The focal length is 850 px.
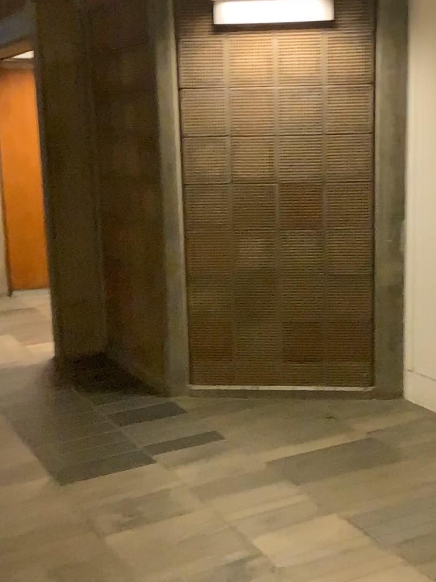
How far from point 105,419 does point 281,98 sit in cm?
191

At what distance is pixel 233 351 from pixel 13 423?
4.04 feet

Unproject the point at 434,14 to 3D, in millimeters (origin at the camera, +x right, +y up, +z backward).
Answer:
(1051, 1346, -4066)

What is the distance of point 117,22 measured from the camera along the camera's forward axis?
15.5 feet

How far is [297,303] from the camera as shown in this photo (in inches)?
183

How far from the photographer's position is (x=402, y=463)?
3770 millimetres

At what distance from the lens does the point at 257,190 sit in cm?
455

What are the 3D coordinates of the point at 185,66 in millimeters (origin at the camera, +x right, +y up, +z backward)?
(-170, 1182, -4472)

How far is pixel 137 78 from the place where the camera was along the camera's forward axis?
4.55 m

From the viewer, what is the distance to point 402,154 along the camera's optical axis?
4.37 meters

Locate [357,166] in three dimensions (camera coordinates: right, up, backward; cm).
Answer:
(74, 66, -446)

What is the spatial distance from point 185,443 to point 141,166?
5.06ft

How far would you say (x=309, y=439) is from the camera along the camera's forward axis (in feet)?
13.4

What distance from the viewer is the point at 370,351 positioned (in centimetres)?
466

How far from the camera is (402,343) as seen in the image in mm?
4549

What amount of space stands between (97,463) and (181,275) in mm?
1206
